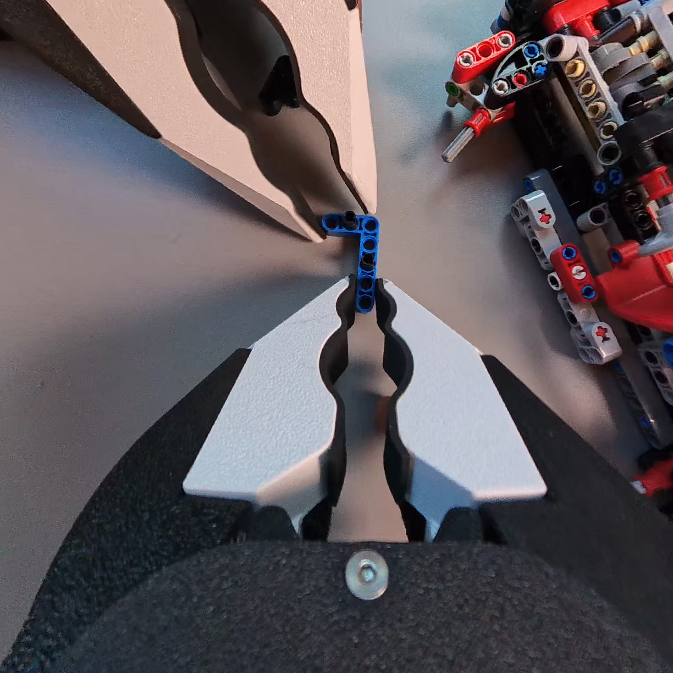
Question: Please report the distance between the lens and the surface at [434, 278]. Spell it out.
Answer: Fifteen centimetres.

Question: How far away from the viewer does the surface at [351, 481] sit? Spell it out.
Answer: Fifteen centimetres.

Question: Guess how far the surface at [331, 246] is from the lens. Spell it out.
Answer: Sixteen centimetres.

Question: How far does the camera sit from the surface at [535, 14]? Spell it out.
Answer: Twelve centimetres.

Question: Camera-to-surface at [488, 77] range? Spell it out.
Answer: Fourteen centimetres.

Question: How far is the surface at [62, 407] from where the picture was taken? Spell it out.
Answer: Seventeen centimetres.

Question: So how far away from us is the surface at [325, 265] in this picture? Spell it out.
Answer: Sixteen centimetres.

